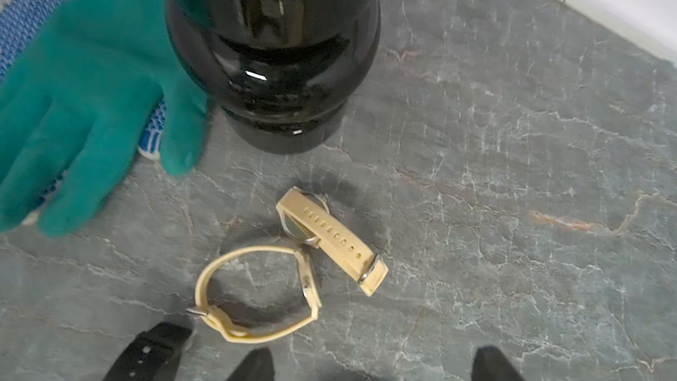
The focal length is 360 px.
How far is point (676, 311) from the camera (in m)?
0.28
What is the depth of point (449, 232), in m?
0.27
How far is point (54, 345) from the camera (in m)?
0.21
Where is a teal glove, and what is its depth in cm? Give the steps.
Pixel: (70, 106)
Endpoints: (31, 43), (108, 194)
Size in pixels = √((108 − 31)² + (194 − 43)²) = 169 px
Physical size ≈ 10.0 cm
Depth = focal length × physical size ÷ size in pixels = 360 × 10.0 ÷ 169 = 21.3 cm
